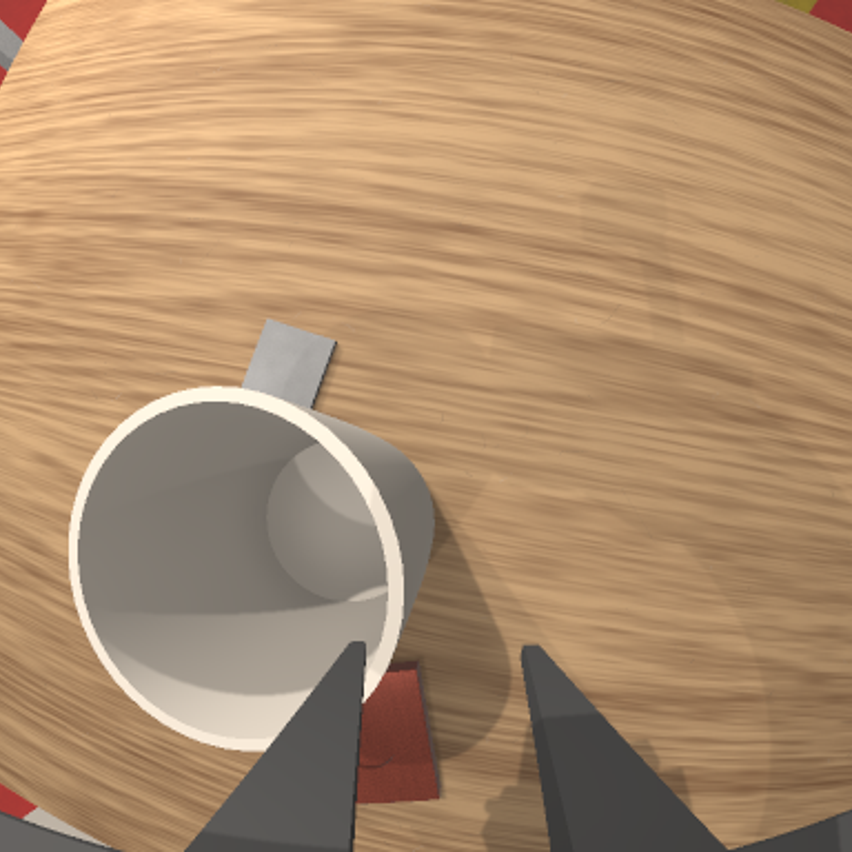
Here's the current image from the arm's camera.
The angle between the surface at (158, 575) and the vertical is 0 deg.
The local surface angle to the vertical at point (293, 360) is 90 deg.
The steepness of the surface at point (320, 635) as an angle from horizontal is 88 deg.
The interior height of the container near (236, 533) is 18.0cm.
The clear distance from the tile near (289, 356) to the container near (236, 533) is 1.3cm.
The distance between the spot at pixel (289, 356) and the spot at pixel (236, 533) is 11.5cm.
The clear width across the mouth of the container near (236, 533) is 10.8cm.
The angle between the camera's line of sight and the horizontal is 84 deg.
